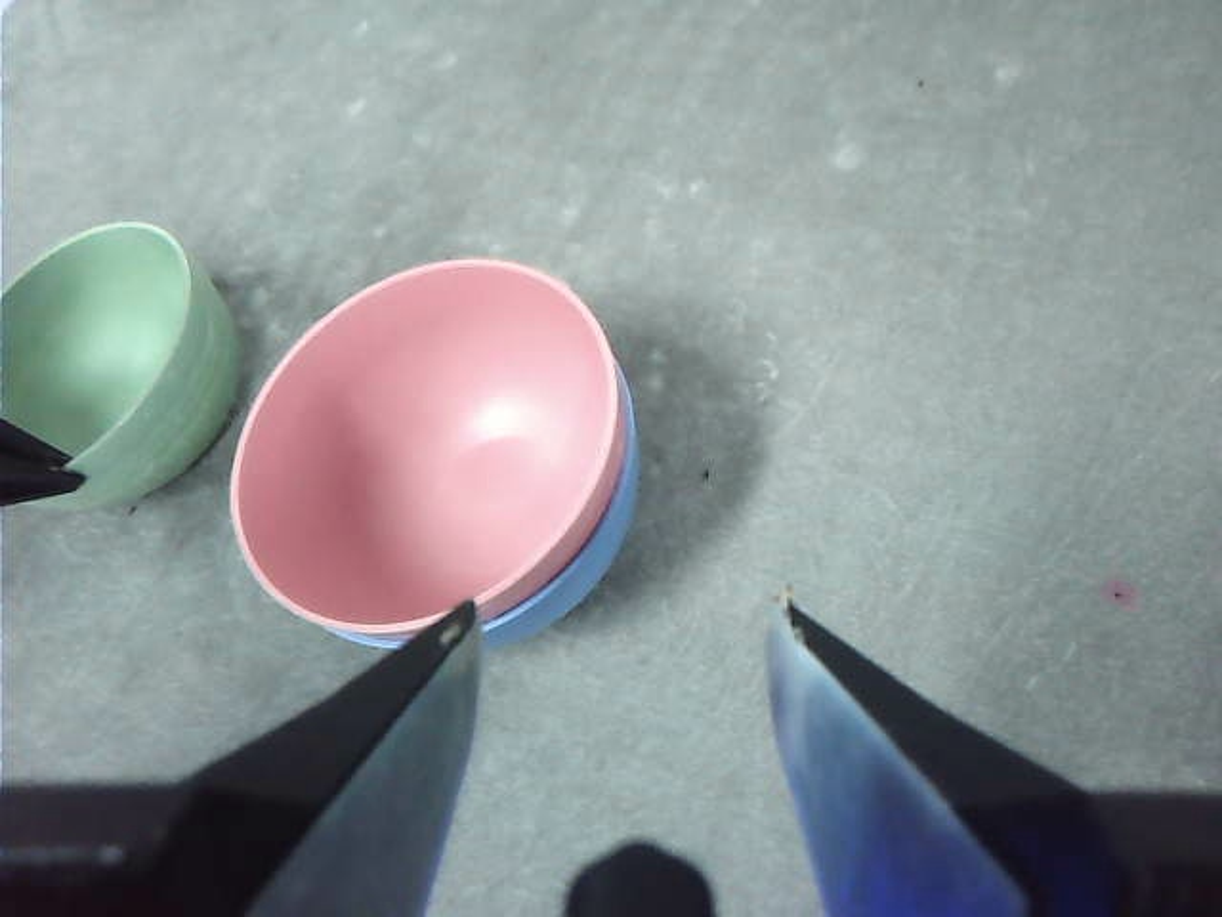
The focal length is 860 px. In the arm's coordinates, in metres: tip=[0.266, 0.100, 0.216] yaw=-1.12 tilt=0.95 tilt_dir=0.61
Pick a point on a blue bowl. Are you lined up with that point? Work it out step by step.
Blue bowl: at (587, 568)
Spot straight below the gripper: (750, 833)
Offset right in the image ≈ -0.046 m
Offset up in the image ≈ 0.078 m
Image right, in the arm's axes = (cos(yaw), sin(yaw)) = (cos(-1.12), sin(-1.12)) = (0.436, -0.900)
Image up, in the arm's axes = (-sin(yaw), cos(yaw)) = (0.900, 0.436)
Move = offset right × image right + offset up × image up = -0.046 × (0.436, -0.900) + 0.078 × (0.900, 0.436) = (0.050, 0.075) m
Target = tip + move = (0.266, 0.100) + (0.050, 0.075) = (0.316, 0.175) m
Distance to move = √(0.050² + 0.075²) = 0.090 m
Lined up (within 0.02 m)? 0.090 ≥ 0.02, so no
